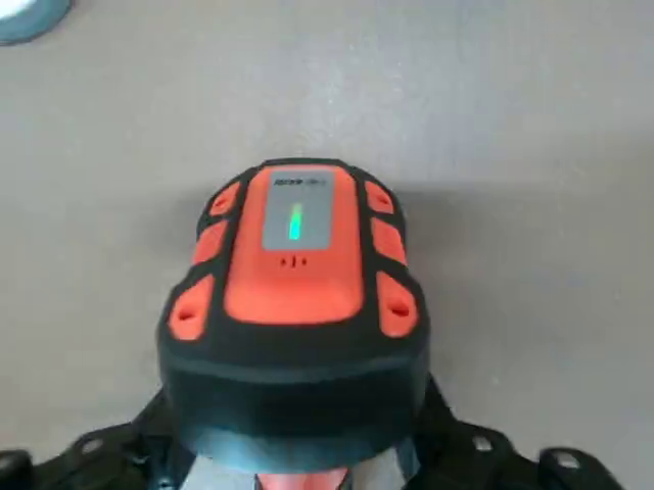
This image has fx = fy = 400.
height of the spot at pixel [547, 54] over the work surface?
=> 0.000 m.
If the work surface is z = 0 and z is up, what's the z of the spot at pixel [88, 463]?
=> 0.096 m.
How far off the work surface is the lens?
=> 0.170 m.
